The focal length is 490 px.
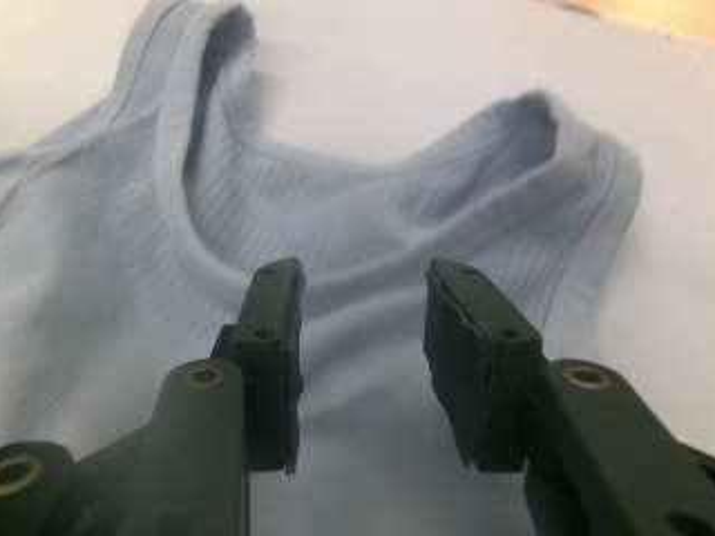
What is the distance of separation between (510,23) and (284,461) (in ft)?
0.826

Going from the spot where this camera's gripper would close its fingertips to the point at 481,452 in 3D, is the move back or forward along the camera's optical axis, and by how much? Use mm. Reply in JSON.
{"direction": "back", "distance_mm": 35}

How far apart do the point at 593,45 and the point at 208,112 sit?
18.9cm

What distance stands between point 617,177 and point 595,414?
0.129 m

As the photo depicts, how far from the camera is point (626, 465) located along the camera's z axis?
0.179 feet

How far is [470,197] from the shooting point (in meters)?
0.187

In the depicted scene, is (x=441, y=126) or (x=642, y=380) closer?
(x=642, y=380)

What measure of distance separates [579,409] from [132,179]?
16.1 cm

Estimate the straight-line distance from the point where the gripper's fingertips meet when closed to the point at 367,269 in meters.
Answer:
0.055

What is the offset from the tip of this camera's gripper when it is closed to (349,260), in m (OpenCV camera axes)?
(-0.003, -0.009, 0.061)

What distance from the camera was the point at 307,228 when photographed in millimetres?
181

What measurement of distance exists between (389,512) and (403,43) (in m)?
0.209

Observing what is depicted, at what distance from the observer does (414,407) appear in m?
0.149

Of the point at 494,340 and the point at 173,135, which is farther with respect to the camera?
the point at 173,135

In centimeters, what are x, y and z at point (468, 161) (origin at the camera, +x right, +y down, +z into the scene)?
(4.2, -4.1, 19.1)

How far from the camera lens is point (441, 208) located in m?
0.184

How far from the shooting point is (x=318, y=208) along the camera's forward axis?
0.187m

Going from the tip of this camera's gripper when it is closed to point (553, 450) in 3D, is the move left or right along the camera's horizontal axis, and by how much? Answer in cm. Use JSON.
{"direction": "right", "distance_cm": 2.5}

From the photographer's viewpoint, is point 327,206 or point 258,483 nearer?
point 258,483

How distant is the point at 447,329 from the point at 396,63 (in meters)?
0.181

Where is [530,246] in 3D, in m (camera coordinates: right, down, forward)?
(0.055, -0.007, 0.161)

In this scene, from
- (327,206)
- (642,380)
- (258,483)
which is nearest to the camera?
(258,483)

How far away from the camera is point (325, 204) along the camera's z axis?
0.615ft

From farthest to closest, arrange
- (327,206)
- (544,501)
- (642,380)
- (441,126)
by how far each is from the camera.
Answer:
(441,126)
(327,206)
(642,380)
(544,501)

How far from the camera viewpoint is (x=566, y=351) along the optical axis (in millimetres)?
137

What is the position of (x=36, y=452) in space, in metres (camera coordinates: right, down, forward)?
(-0.040, 0.023, 0.058)

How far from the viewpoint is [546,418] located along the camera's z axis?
0.220 feet
